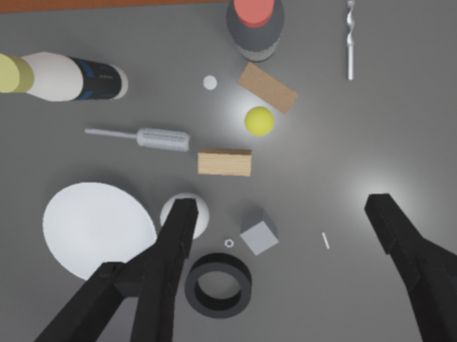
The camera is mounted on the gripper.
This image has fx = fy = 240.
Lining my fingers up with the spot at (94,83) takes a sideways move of 18.9 centimeters left.
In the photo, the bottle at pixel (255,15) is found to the left of the gripper.
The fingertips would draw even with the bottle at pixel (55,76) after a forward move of 14.9 centimeters.
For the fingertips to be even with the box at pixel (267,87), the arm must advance 22.8 centimeters.
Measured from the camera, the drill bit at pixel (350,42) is 30.7 centimeters away.
